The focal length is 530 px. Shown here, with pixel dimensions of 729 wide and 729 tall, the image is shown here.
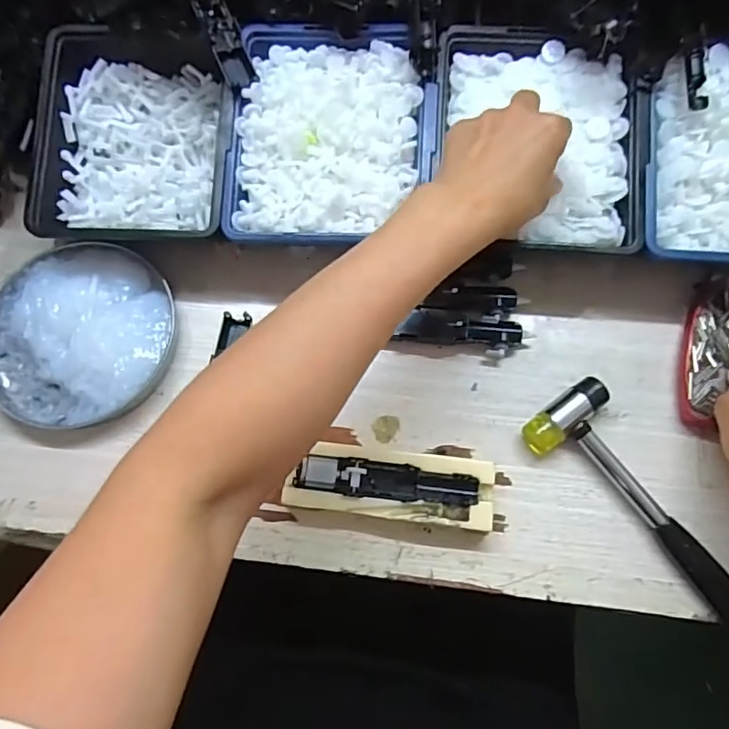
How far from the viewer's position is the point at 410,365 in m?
0.397

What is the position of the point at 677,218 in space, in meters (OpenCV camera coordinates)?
(0.218, -0.102, 0.370)

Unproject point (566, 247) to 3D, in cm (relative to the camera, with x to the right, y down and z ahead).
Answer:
(13.7, -7.9, 35.8)

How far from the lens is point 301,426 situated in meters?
0.237

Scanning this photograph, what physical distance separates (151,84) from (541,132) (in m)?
0.304

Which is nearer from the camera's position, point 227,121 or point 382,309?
point 382,309

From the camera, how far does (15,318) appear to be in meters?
0.408

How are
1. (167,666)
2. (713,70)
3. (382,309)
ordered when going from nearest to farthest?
(167,666) < (382,309) < (713,70)

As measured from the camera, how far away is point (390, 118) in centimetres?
37.8

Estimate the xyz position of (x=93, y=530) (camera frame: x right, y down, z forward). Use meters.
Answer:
(-0.100, 0.061, 0.195)

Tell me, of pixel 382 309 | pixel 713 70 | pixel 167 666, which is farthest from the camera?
pixel 713 70

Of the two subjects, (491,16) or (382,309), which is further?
(491,16)

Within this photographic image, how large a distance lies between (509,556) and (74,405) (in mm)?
328

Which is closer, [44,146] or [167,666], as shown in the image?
[167,666]

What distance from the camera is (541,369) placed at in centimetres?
39.2

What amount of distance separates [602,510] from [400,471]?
0.143m

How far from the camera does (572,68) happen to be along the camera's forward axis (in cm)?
37.7

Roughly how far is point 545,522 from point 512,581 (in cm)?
4.5

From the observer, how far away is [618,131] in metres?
0.372

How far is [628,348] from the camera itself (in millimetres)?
396

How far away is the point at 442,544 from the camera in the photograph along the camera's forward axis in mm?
361

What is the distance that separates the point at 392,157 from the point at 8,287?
0.313 metres

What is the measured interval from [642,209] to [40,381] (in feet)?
1.484
